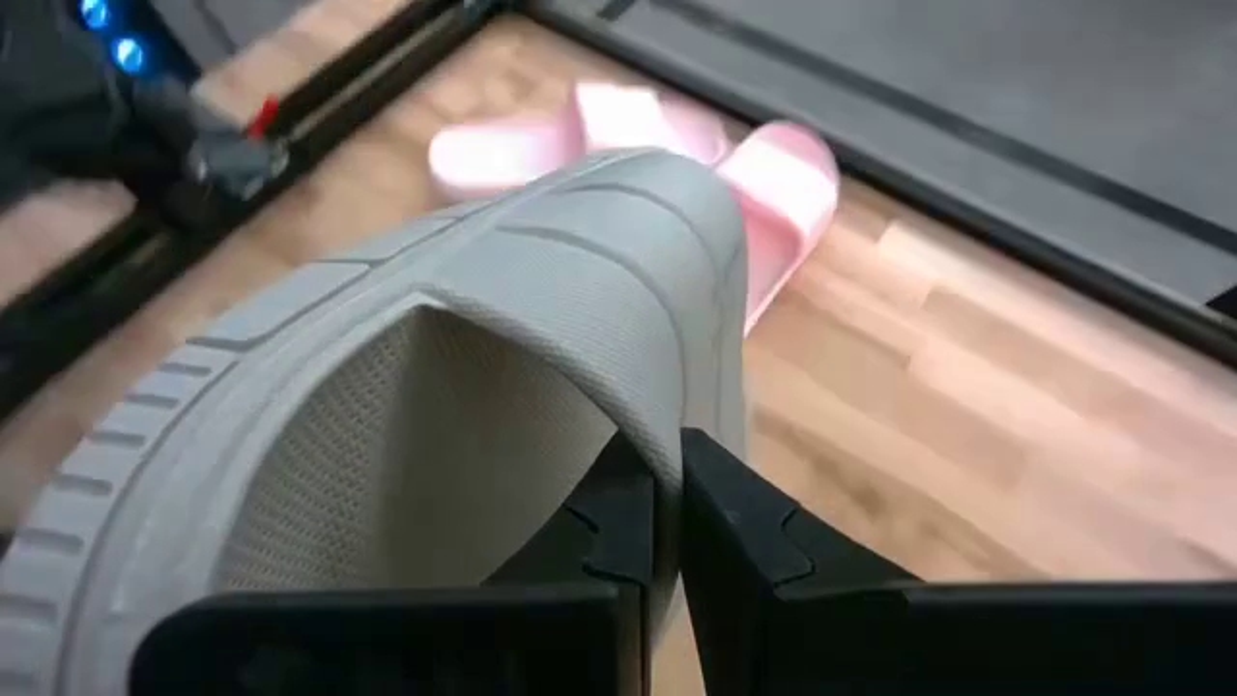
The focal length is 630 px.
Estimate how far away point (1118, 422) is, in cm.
43.4
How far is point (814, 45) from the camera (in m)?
1.909
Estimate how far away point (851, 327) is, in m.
0.477
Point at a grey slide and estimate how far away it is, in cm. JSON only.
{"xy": [354, 443], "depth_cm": 10.5}
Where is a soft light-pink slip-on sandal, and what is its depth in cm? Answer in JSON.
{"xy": [499, 153], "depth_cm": 53.4}
